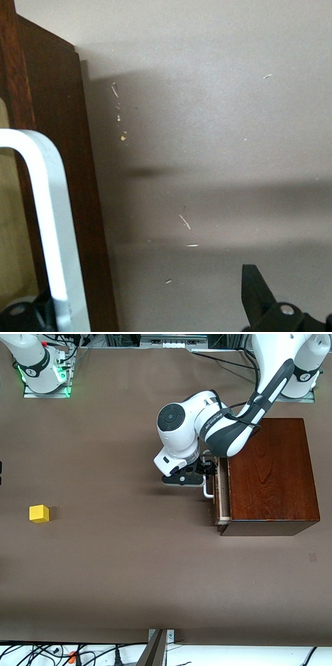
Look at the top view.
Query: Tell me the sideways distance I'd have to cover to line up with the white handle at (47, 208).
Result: 4.4 centimetres to the left
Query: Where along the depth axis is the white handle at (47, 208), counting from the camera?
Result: 10.9 centimetres
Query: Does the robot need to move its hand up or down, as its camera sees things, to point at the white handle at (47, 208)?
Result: up
